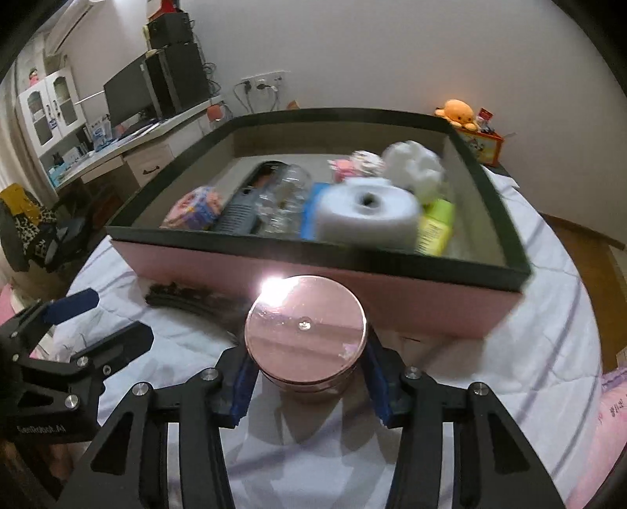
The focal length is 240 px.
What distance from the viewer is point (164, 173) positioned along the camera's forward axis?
0.194 meters

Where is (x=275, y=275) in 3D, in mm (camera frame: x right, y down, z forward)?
(-16, 3, 114)

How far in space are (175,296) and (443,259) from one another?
160 mm

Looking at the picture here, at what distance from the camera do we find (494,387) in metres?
0.089

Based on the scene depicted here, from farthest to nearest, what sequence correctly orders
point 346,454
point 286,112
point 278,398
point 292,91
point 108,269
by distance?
point 292,91 > point 286,112 > point 108,269 > point 278,398 > point 346,454

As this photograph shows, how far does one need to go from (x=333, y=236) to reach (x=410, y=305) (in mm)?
49

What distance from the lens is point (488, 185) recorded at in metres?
0.119

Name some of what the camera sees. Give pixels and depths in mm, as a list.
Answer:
- jar (306,333): 83 mm

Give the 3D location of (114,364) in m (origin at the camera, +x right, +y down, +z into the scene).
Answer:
(-0.084, 0.042, 0.073)

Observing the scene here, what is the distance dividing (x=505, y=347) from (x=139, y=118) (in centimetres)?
182.9

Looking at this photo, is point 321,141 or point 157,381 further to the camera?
point 321,141

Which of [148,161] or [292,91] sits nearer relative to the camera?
[148,161]

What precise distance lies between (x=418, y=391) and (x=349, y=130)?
0.910 feet

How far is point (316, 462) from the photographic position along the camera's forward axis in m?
0.085

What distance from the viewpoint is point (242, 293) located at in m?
0.139

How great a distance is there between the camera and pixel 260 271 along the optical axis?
0.116 meters

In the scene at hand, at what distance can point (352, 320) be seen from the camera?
3.34 inches

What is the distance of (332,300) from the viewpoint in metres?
0.090
